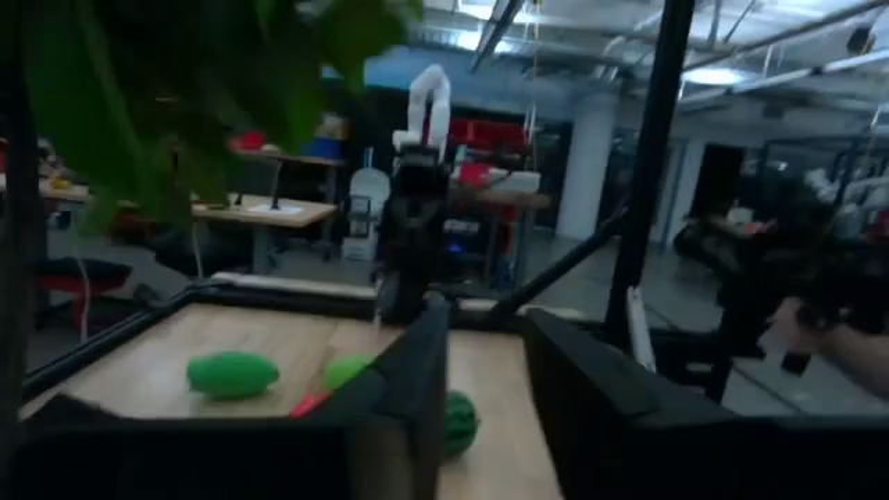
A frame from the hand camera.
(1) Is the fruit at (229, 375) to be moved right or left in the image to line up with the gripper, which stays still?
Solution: right
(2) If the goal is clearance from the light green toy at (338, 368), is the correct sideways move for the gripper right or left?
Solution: right
